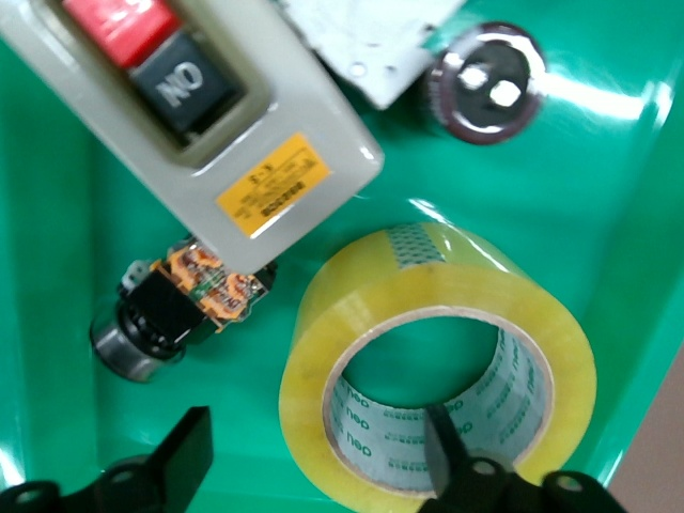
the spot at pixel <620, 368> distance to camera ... 17.0 cm.
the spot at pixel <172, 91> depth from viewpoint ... 10.1 cm.
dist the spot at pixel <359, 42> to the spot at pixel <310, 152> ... 3.5 cm.
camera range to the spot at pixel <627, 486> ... 22.4 cm.
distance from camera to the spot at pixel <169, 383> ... 19.3 cm.
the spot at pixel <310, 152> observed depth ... 11.0 cm.
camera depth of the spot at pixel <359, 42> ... 11.6 cm.
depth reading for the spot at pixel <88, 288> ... 17.0 cm.
